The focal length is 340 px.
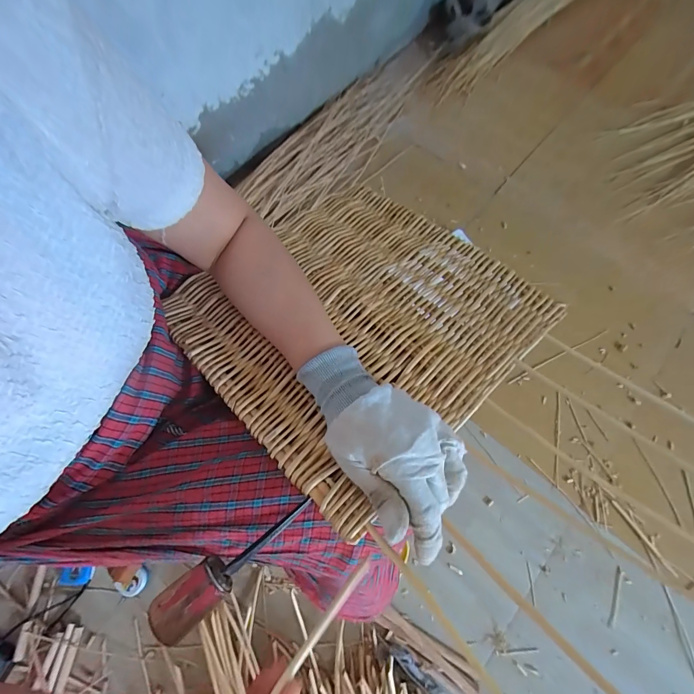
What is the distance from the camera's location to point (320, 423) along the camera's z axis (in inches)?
13.46

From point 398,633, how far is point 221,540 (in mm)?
517

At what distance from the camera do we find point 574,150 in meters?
1.030

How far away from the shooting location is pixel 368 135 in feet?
3.253

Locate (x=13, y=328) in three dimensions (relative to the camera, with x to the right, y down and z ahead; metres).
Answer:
(-0.192, -0.011, 0.197)

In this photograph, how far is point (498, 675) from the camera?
2.045 feet

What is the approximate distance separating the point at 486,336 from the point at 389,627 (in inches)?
23.79

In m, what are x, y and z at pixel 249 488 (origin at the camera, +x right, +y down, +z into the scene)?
(-0.092, 0.133, 0.323)

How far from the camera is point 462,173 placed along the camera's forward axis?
3.338 feet

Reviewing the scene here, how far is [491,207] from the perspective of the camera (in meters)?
0.929

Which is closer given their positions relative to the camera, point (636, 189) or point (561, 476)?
point (561, 476)

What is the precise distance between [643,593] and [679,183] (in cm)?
103.4

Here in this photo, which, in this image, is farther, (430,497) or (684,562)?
(684,562)

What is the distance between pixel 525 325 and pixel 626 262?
0.719 m

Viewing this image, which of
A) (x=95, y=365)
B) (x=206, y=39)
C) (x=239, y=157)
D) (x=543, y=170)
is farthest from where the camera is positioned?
(x=543, y=170)

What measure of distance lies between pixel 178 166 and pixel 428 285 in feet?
0.937

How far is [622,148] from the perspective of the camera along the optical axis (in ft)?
3.328

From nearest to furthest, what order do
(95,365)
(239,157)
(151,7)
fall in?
(95,365)
(151,7)
(239,157)

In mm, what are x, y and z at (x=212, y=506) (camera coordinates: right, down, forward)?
(-128, 150, 324)

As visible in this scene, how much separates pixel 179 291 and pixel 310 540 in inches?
12.84

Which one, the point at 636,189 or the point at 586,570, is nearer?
the point at 586,570

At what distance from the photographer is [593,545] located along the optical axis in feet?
2.274

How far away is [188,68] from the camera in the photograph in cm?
67.5
